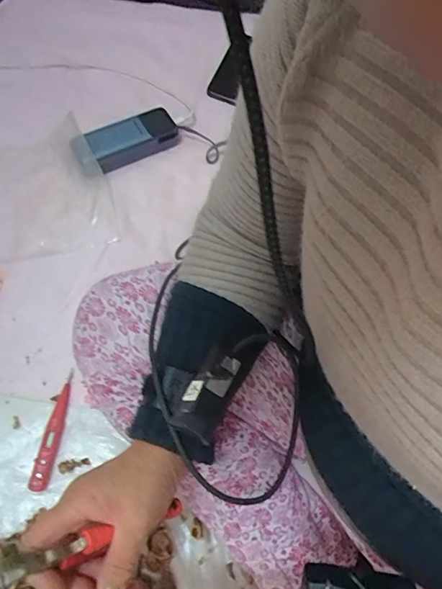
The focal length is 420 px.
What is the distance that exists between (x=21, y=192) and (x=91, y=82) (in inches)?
11.16

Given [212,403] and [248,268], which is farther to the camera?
[248,268]

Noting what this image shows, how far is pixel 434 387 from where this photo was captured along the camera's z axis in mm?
166

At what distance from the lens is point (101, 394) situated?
40.0 centimetres

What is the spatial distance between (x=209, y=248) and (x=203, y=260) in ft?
0.039

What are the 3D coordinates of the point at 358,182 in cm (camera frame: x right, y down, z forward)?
(6.4, -5.2, 19.4)

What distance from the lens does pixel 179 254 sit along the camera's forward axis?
58.9 cm

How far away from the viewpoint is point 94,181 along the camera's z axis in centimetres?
60.6

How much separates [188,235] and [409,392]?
1.534 feet

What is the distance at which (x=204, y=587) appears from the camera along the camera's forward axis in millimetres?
417

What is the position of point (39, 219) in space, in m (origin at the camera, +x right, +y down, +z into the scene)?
(-0.249, -0.103, 0.577)

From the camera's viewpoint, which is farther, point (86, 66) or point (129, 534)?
point (86, 66)

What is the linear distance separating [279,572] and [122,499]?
0.205 meters

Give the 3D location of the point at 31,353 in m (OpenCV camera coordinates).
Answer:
(-0.231, 0.072, 0.510)

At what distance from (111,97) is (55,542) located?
2.399ft

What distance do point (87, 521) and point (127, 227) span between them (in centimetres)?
39.6

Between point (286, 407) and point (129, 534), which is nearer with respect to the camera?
point (129, 534)

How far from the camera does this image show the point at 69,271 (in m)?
0.555

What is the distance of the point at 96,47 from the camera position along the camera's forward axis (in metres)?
0.754

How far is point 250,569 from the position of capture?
41.5 cm

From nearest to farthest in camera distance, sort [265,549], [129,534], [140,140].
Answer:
[129,534], [265,549], [140,140]

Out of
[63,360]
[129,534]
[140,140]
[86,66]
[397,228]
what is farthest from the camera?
[86,66]

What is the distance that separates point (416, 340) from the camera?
0.542 ft
